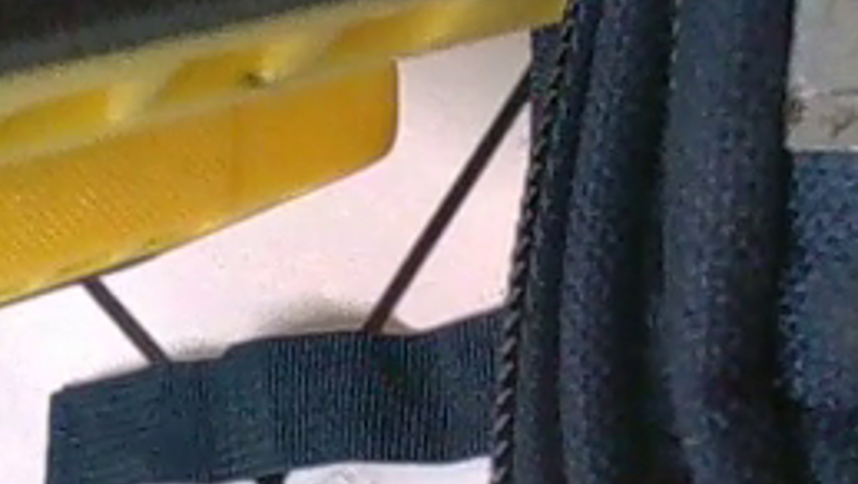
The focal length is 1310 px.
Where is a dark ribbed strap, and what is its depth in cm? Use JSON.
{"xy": [273, 409], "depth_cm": 23.0}
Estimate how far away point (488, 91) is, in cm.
21.9
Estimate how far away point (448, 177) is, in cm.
22.1
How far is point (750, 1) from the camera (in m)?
0.07
